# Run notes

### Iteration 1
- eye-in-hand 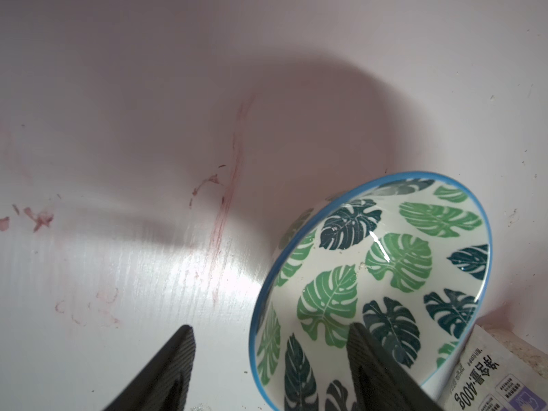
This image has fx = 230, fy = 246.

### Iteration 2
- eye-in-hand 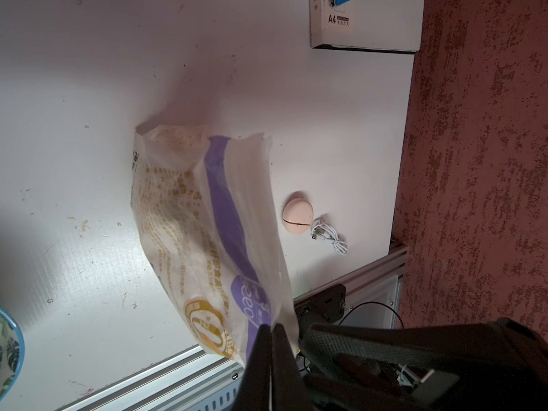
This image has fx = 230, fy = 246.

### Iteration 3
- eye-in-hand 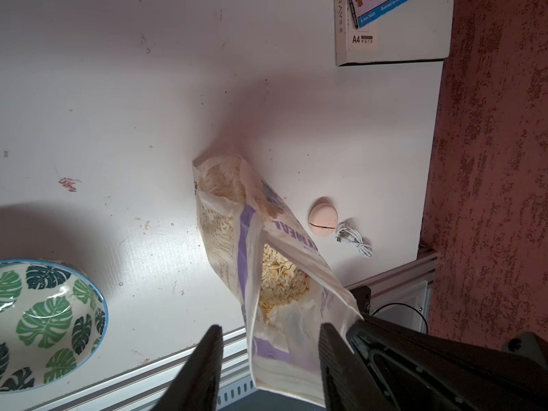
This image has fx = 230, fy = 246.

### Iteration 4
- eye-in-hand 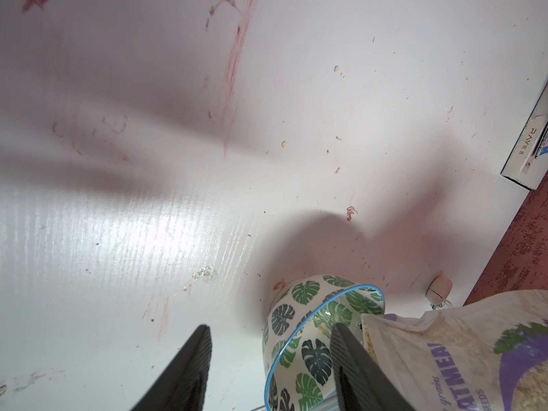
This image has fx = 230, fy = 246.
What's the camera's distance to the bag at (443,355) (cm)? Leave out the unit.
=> 16.6
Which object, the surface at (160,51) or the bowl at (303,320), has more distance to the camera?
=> bowl at (303,320)
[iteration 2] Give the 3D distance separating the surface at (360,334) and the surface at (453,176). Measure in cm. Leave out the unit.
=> 47.7
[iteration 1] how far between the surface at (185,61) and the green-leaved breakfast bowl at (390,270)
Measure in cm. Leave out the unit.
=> 15.8
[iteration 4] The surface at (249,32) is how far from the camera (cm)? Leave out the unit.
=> 12.2
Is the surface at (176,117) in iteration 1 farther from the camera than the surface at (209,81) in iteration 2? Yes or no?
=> no
